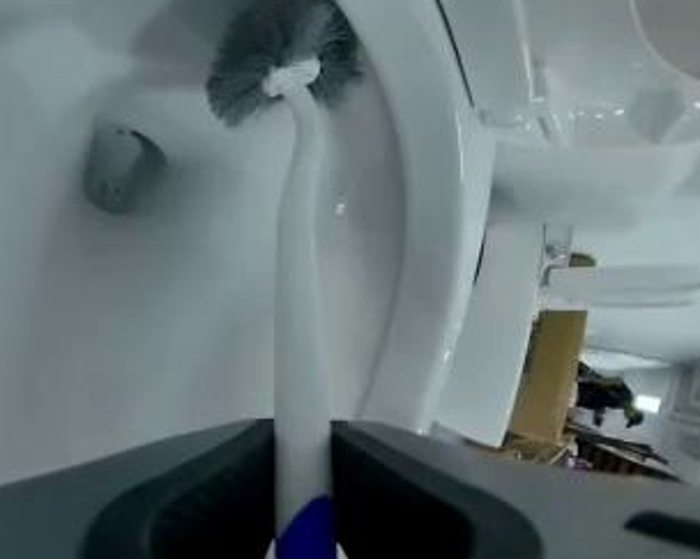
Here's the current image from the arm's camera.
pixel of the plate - Plate not found
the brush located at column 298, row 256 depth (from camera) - 116 millimetres
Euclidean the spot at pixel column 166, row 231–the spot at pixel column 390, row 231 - 183 millimetres
